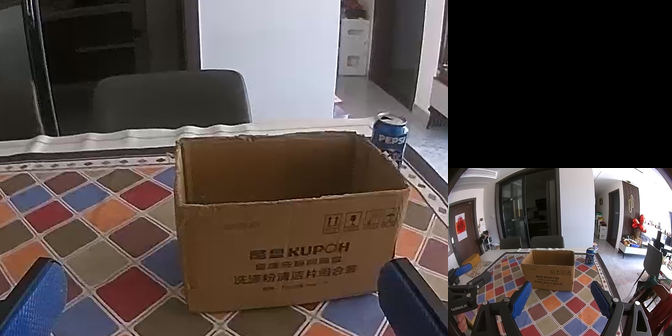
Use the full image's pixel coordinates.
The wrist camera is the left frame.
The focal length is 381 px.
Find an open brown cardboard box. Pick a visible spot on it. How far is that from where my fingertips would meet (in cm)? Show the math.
Where the fingertips would meet: at (221, 251), depth ≈ 13.1 cm
Open brown cardboard box: at (289, 234), depth ≈ 34.4 cm
Ahead = object depth − fingertip depth = 34.4 − 13.1 = 21.3 cm
Right of the fingertips ≈ 6.3 cm
Down from the fingertips ≈ 4.1 cm
Distance = √(ahead² + right² + down²) = √(21.3² + 6.3² + 4.1²) = 22.6 cm
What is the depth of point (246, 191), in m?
0.484
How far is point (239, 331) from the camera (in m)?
0.374
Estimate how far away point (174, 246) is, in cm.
50.2
